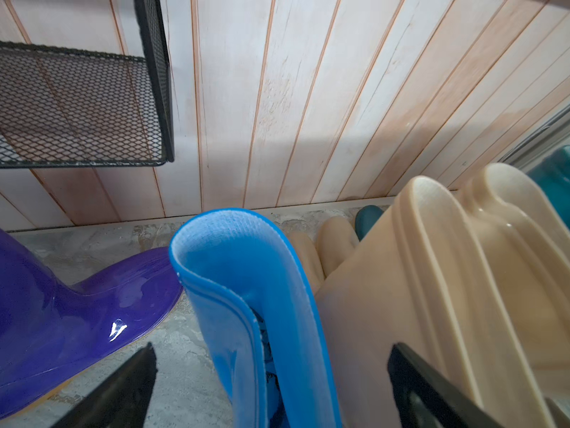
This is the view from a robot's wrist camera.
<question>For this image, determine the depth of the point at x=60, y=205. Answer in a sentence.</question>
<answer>In this image, the depth of the point at x=60, y=205 is roughly 32.8 cm.</answer>
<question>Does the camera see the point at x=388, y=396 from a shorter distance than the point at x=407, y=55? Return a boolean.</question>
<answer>True</answer>
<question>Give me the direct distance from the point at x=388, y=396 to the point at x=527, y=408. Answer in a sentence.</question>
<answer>A straight line from the point at x=388, y=396 to the point at x=527, y=408 would be 6.0 cm long.</answer>
